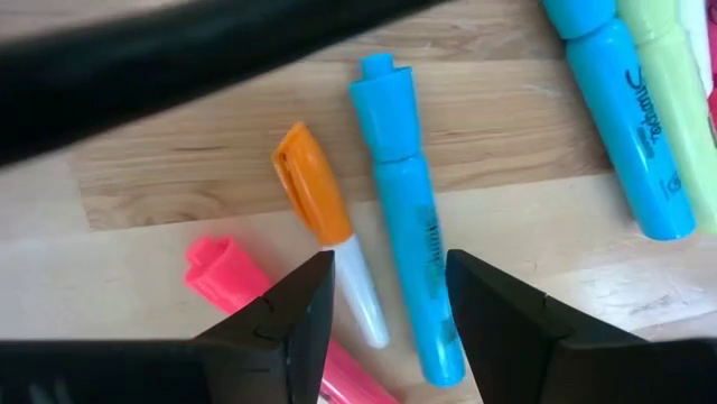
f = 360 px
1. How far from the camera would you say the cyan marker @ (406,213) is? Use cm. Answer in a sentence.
The range from the camera to the cyan marker @ (406,213) is 11.3 cm.
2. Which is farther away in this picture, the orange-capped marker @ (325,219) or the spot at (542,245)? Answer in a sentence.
Seen from the camera, of the orange-capped marker @ (325,219) and the spot at (542,245) the further one is the spot at (542,245).
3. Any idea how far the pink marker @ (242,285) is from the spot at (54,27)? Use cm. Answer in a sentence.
The actual distance between the pink marker @ (242,285) and the spot at (54,27) is close to 8.2 cm.
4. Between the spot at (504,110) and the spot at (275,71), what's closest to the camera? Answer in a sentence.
Of the spot at (504,110) and the spot at (275,71), the shallower in depth is the spot at (275,71).
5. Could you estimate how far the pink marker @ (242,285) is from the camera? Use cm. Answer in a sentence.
From the viewpoint of this photo, the pink marker @ (242,285) is 11.4 cm away.
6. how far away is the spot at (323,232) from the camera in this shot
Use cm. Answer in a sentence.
The distance from the camera to the spot at (323,232) is 11.1 cm.
